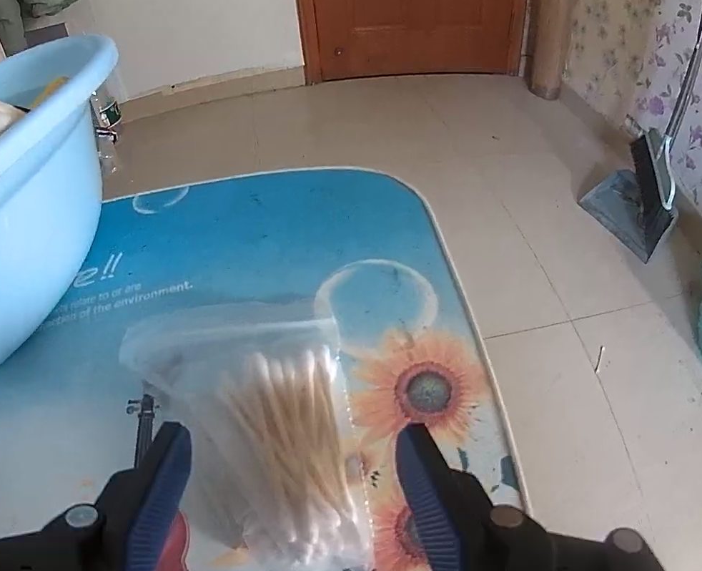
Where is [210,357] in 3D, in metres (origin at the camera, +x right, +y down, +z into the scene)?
(-0.048, 0.025, 0.145)

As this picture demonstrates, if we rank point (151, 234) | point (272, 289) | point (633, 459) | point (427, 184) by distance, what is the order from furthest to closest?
point (427, 184)
point (633, 459)
point (151, 234)
point (272, 289)

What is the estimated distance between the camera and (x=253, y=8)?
1.251m

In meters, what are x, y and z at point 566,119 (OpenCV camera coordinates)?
(0.791, -0.602, 1.373)

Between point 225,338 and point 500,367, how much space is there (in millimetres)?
702

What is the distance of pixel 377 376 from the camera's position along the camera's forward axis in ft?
0.492

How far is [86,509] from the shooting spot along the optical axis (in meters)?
0.067

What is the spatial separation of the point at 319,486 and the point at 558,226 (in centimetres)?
105.8

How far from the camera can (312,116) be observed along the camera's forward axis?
1346mm

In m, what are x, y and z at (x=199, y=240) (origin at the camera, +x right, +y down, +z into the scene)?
(-0.072, -0.022, 0.199)

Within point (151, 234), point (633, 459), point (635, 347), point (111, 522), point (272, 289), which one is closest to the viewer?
point (111, 522)

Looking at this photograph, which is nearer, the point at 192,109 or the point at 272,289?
the point at 272,289

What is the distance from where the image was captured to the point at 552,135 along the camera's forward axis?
1290mm

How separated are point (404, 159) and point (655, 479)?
0.982 meters

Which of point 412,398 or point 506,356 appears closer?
point 412,398

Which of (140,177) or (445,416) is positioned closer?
(445,416)

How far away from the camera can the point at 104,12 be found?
109.5cm

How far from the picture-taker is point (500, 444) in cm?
13.2

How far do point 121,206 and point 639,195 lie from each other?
1.230 meters

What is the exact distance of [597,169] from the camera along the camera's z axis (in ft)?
3.851

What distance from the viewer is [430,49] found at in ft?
4.848

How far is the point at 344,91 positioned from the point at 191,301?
57.68 inches

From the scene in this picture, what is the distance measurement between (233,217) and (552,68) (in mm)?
1640
